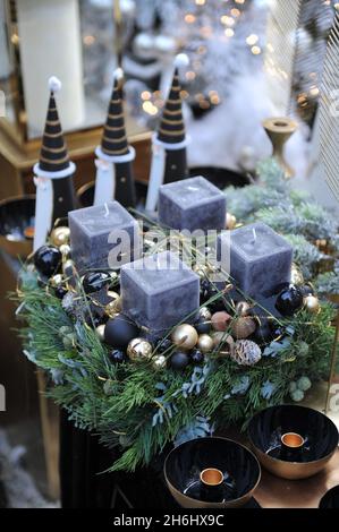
<question>Would you say the black bauble seen at (120, 332) is wider than 0.054 metres? Return JSON.</question>
<answer>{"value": false}</answer>
<question>The grey square candle seen at (159, 291) — how wide is it in reality? I need it in m. Return JSON.</question>
<answer>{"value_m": 0.08}</answer>
<question>Quick check: width of the black ceramic bowl seen at (214, 460)? I need it in m. Return JSON.</question>
<answer>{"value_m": 0.10}</answer>
<question>Check which of the gold candle holder seen at (280, 139) and the black ceramic bowl seen at (214, 460) is farther from the camera. Return JSON.</question>
<answer>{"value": "gold candle holder"}</answer>
